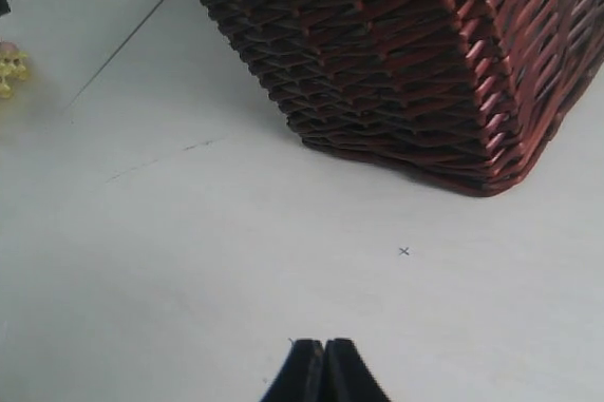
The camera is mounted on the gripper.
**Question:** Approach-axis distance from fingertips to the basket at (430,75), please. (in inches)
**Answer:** About 8.6 in along the axis.

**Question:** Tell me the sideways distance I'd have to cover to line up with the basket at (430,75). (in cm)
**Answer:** Just about 6.7 cm right.

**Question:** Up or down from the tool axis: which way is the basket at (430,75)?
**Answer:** Move up.

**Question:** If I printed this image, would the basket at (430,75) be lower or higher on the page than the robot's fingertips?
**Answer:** The basket at (430,75) is higher in the image.

